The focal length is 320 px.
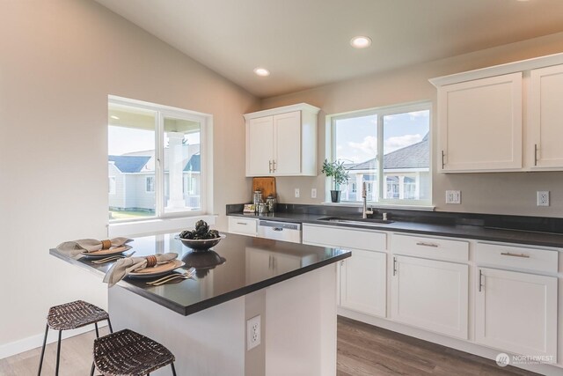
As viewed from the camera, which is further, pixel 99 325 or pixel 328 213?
pixel 328 213

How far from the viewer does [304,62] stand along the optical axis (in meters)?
3.37

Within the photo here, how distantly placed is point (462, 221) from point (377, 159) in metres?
1.05

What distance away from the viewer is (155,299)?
1078 millimetres

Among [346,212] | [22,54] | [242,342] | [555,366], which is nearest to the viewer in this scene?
[242,342]

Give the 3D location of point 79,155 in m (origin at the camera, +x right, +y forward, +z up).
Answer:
(-1.76, 2.79, 0.28)

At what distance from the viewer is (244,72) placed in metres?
3.78

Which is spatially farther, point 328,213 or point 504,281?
point 328,213

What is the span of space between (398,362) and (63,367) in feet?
7.78

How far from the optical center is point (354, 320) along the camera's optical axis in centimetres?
304

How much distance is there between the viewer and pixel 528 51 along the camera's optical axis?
8.41 ft

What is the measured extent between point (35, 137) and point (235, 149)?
2.10 meters

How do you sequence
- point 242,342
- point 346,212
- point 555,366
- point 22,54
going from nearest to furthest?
point 242,342 → point 555,366 → point 22,54 → point 346,212

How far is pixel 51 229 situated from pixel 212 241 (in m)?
1.78

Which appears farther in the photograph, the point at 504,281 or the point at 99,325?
the point at 99,325

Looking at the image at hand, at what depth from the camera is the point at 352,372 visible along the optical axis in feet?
7.16

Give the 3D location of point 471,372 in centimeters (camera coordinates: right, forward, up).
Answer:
(131, 221, -126)

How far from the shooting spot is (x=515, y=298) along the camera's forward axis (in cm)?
218

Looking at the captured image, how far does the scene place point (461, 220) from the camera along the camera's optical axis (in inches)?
113

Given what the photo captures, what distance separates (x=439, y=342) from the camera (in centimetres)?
257

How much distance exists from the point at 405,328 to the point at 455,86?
2069 mm

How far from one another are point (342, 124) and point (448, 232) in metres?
1.85

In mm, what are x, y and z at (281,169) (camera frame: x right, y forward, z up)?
(5, 3836, 221)
